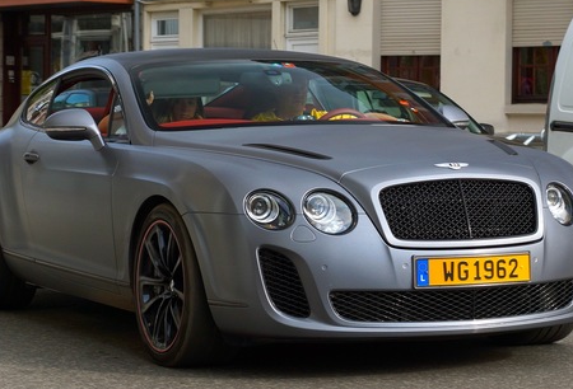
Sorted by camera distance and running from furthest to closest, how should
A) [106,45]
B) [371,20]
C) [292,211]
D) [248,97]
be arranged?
[106,45]
[371,20]
[248,97]
[292,211]

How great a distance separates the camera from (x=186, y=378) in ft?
24.0

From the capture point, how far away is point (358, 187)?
7.14 metres

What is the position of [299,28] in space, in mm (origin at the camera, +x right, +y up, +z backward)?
(239, 2970, -31984)

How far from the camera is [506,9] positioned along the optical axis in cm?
2732

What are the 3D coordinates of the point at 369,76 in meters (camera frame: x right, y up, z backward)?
(0.42, 0.60, -9.05)

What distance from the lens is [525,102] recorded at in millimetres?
27550

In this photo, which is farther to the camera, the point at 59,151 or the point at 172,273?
the point at 59,151

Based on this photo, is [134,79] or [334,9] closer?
[134,79]

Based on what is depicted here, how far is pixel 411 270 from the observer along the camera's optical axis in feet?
23.4

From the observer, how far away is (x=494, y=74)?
2764 centimetres

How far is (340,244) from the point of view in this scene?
7070 millimetres

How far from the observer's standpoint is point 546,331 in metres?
8.09

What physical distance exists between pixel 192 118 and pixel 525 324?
1.90 m

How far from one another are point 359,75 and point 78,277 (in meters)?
1.75

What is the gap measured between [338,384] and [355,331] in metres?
0.22

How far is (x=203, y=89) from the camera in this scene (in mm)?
8455

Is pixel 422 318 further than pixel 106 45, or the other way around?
pixel 106 45

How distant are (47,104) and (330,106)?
1.91 m

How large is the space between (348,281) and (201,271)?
632mm

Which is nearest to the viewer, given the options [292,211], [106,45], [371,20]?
[292,211]

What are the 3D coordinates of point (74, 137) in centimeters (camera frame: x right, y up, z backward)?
(-101, 27, -853)

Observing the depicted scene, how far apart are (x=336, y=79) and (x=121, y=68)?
106 centimetres
